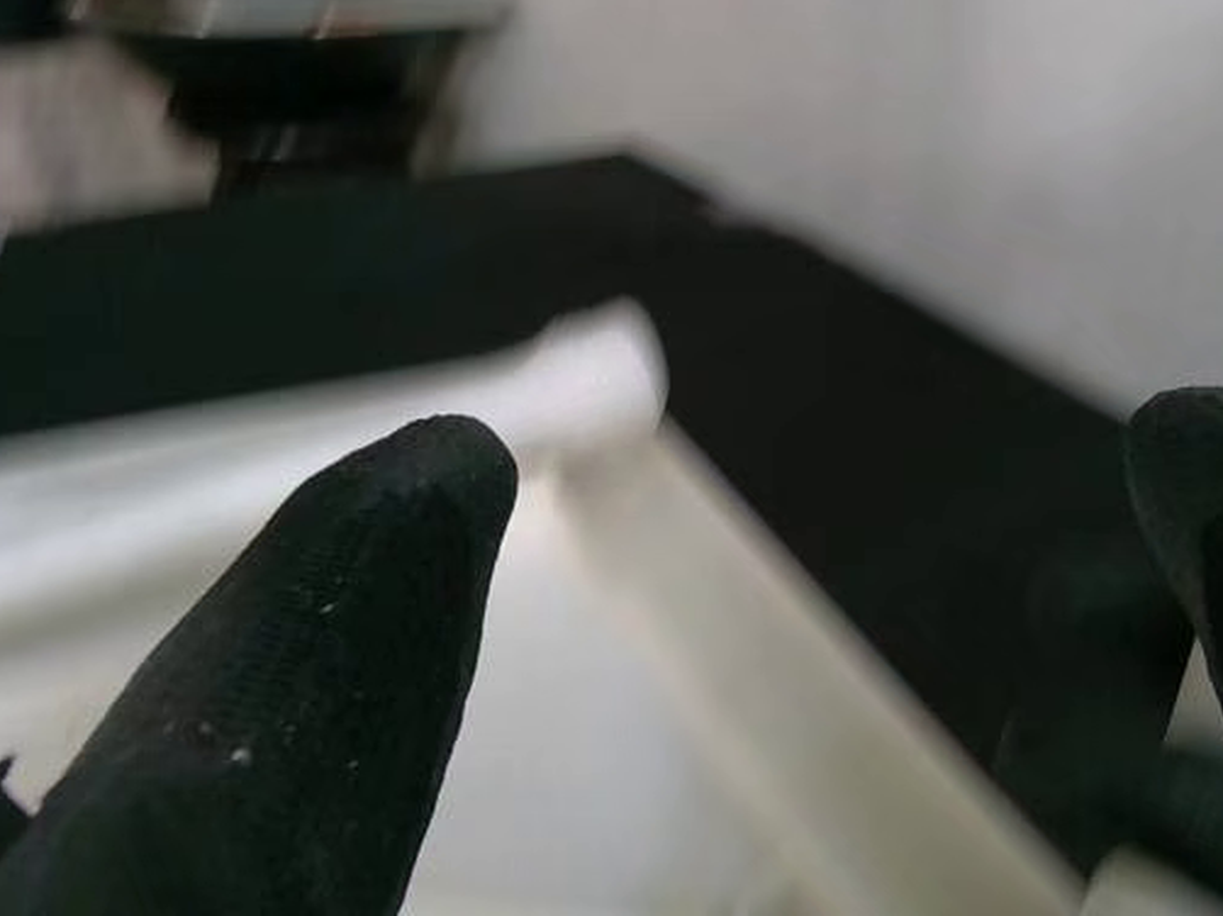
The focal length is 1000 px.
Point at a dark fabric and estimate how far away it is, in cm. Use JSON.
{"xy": [264, 771], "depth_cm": 5.9}
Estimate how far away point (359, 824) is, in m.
0.063
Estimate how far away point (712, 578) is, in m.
0.305
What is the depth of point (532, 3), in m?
0.939
